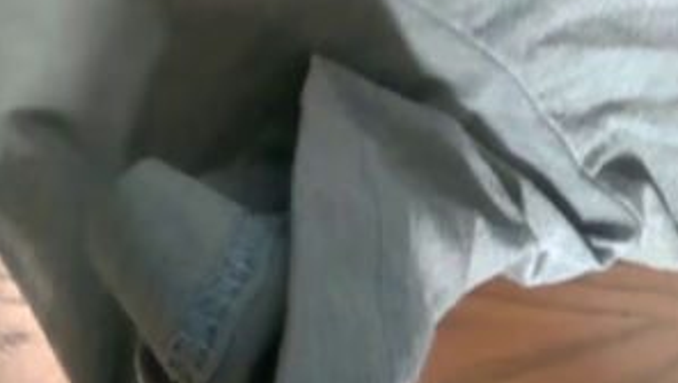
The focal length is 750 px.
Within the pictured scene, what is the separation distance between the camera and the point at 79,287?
0.155 metres

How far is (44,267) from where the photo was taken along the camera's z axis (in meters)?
0.152

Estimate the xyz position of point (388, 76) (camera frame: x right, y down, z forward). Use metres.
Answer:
(0.011, -0.026, 0.176)

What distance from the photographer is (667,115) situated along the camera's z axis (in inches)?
8.58

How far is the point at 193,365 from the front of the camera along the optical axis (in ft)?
0.326

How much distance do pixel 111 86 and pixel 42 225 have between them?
0.107 ft

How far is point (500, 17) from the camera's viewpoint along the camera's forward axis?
17.9 centimetres

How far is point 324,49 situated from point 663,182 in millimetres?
122

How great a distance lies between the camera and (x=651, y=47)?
7.94 inches

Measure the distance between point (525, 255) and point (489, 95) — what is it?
50mm

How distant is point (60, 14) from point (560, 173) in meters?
0.136

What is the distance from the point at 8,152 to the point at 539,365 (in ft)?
0.629

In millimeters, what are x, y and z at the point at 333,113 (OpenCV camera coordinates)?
(-2, -16, 160)

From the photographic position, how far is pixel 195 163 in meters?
0.163

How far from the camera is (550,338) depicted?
0.844 ft

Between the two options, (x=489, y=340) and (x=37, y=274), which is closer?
(x=37, y=274)

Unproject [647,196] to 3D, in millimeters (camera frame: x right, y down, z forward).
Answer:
(89, 2, 228)

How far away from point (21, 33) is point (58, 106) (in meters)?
0.016

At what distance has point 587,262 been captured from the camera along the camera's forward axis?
0.750 ft
